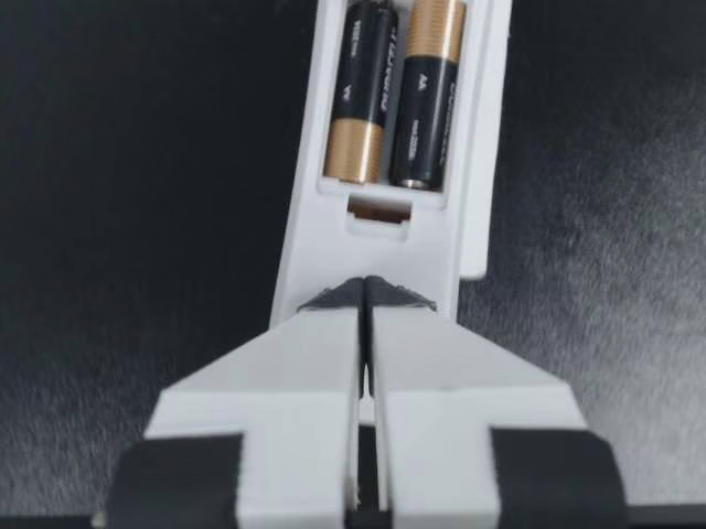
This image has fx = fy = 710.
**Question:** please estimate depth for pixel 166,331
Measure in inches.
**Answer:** around 7.6 inches

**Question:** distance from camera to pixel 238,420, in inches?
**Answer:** around 2.5 inches

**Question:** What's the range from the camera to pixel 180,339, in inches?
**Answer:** around 7.5 inches

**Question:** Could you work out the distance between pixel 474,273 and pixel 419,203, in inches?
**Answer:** around 1.4 inches

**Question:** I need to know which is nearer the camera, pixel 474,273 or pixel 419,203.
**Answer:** pixel 419,203

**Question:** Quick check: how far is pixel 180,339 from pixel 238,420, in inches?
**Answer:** around 5.3 inches

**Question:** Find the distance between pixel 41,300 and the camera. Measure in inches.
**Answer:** around 7.5 inches

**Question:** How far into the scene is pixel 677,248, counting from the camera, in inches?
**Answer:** around 7.8 inches

